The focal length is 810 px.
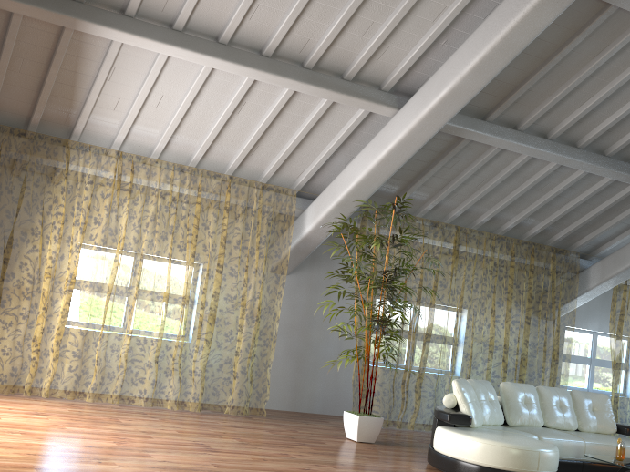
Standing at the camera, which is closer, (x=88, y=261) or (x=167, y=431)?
(x=167, y=431)

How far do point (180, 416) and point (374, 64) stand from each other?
12.8ft

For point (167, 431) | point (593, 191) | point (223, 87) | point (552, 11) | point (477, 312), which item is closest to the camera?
point (552, 11)

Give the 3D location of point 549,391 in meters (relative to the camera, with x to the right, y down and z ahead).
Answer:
(2.38, 1.58, 8.37)

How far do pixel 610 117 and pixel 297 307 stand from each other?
4.21 m

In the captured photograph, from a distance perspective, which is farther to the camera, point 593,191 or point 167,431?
point 593,191

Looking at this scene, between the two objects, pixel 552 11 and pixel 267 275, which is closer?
pixel 552 11

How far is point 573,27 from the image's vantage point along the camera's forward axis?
7460mm

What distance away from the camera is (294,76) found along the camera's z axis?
7372 mm

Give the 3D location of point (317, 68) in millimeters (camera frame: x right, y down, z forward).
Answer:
(24, -1580, 7631)

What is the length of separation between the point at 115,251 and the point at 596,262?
8.28m

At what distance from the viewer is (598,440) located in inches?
312

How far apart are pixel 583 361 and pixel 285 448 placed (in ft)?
22.9

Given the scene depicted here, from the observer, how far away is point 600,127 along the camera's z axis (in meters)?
8.80

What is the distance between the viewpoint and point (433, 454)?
7.01 m

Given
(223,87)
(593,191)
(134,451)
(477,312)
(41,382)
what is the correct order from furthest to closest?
1. (41,382)
2. (477,312)
3. (593,191)
4. (223,87)
5. (134,451)

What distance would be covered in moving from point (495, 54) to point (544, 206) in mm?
3852

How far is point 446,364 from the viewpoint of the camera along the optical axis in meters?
14.5

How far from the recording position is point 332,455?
22.9ft

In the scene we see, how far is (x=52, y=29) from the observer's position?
271 inches

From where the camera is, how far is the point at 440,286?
47.8 ft

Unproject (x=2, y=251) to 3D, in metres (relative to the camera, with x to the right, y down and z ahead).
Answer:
(-5.92, 0.30, 15.08)

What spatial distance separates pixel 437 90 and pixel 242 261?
24.6 ft
